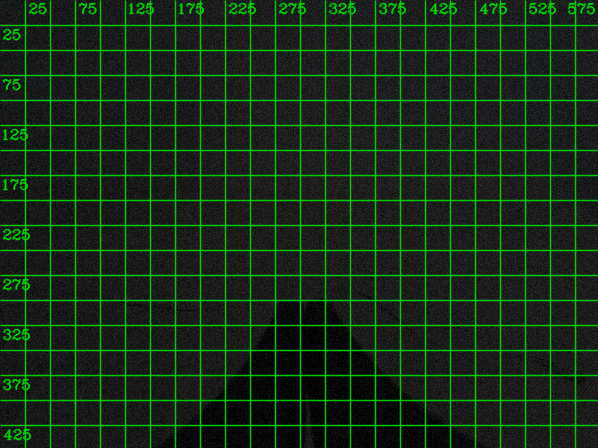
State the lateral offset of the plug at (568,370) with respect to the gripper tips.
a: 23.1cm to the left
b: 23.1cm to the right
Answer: b: 23.1cm to the right
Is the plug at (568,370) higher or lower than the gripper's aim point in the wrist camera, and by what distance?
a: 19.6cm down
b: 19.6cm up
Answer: a: 19.6cm down
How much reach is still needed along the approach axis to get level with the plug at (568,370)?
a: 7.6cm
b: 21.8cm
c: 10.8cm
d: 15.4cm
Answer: b: 21.8cm
